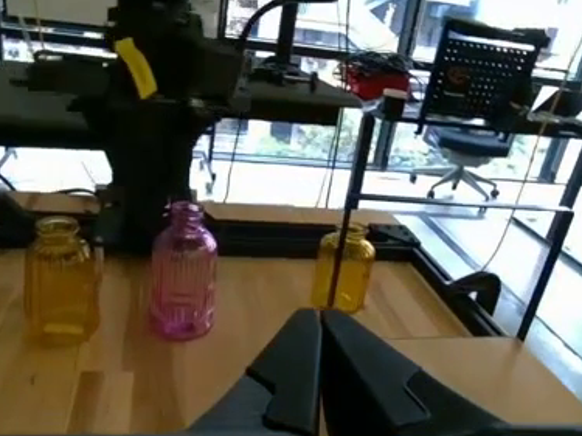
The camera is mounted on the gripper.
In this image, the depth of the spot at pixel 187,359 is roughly 457 mm.
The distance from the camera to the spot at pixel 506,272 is 2895 mm.
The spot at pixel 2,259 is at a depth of 564 mm.
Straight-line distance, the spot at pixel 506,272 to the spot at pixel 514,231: 663 mm.
